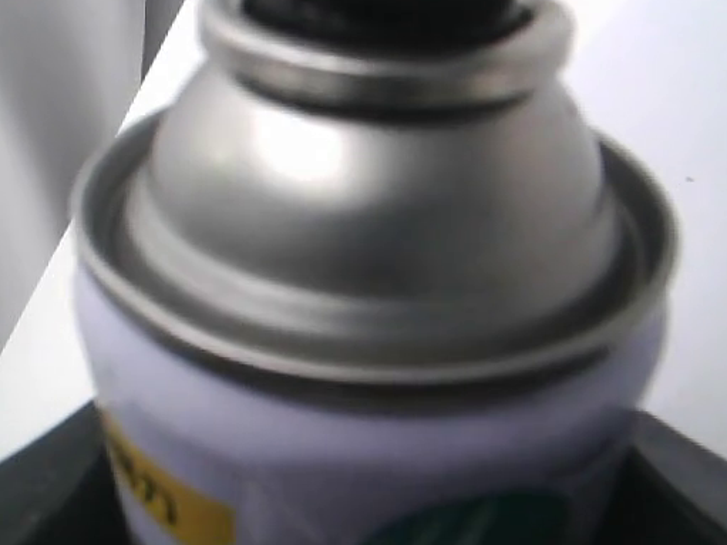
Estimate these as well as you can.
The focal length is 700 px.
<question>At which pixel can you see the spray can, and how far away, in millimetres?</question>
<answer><364, 419>, 60 mm</answer>
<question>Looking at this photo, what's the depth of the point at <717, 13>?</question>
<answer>189 mm</answer>
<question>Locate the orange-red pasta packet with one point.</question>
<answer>No orange-red pasta packet in view, so I can't say.</answer>
